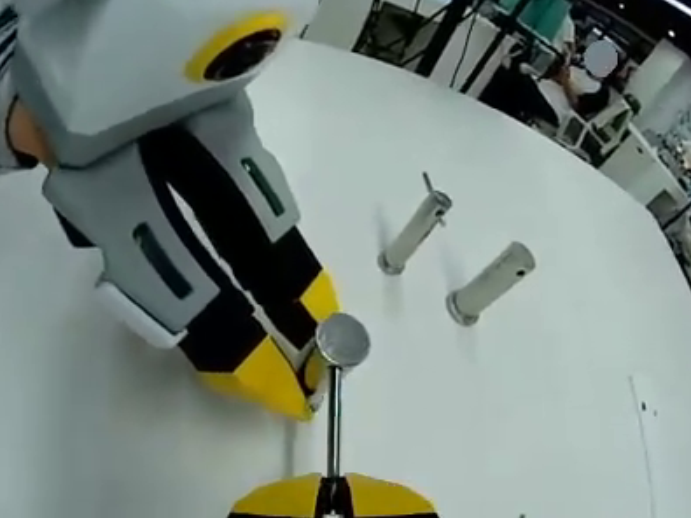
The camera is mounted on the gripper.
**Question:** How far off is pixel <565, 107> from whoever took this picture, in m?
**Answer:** I'd estimate 1.849 metres.

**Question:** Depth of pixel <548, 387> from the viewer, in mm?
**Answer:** It's about 231 millimetres away.

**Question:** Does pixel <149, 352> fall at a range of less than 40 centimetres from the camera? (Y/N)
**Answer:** Y

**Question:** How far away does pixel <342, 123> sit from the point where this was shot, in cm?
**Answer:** About 32.9 centimetres.

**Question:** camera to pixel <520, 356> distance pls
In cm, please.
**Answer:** Approximately 23.7 centimetres.

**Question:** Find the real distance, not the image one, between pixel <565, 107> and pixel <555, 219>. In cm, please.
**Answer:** Around 205.0 centimetres.

